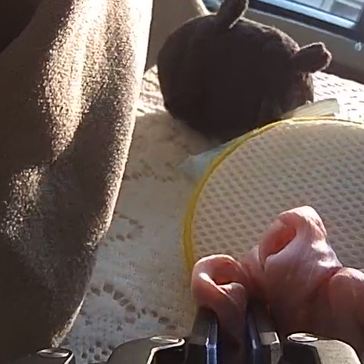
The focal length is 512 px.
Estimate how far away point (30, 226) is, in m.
0.114
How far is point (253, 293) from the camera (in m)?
0.125
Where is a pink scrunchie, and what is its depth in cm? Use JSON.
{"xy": [315, 276], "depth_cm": 12.1}
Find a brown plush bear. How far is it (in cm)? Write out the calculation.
Location: (234, 78)
Endpoints: (201, 133), (265, 25)
Size in the image = sqrt((265 - 201)**2 + (133 - 25)**2) = 126 px
Real size ~ 6.6 cm
Depth = focal length * real size / size in the image = 512 * 6.6 / 126 = 26.8 cm
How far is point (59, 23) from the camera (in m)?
0.100
